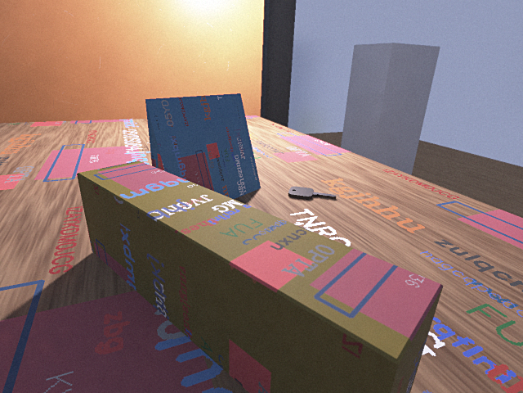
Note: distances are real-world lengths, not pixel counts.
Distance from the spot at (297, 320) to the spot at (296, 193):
9 in
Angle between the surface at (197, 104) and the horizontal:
72°
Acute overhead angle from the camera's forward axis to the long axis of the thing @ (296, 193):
76°
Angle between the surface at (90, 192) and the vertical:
0°
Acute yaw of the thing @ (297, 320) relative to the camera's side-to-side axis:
42°
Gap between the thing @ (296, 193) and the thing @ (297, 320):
6 in
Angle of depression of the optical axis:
22°
